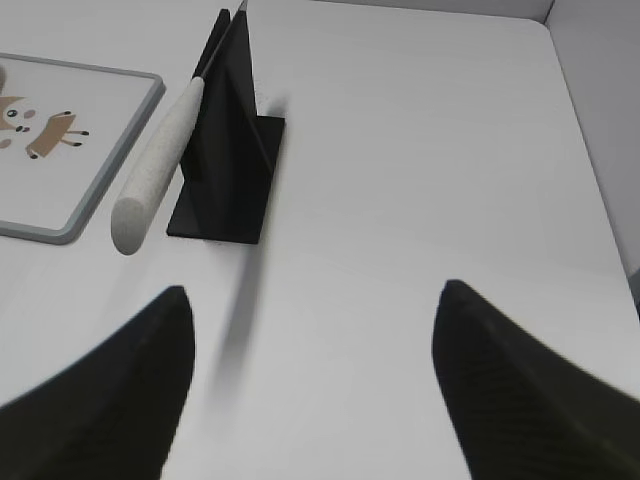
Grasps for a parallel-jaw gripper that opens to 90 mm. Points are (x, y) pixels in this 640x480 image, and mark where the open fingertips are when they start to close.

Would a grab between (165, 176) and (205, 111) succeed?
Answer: No

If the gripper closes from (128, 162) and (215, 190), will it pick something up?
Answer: Yes

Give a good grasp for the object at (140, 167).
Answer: [[138, 139], [234, 144]]

